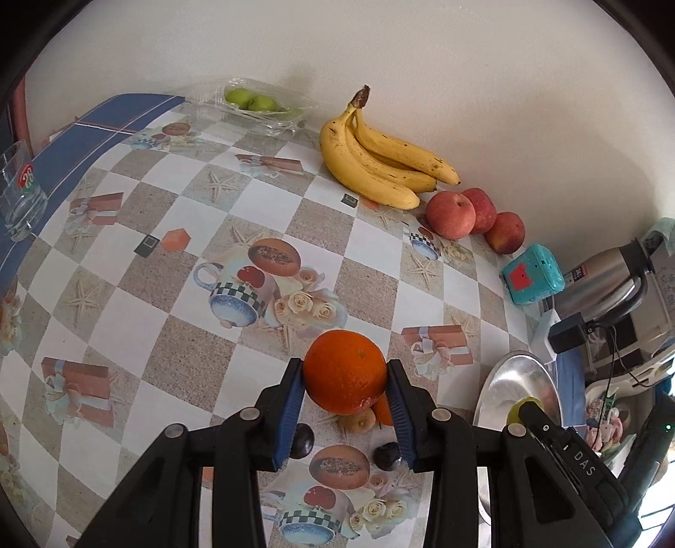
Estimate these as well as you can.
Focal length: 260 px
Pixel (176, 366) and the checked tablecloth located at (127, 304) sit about 7.7 centimeters from each other.
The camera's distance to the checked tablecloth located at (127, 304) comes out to 17.1 centimeters.
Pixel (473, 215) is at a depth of 32.2 centimeters.
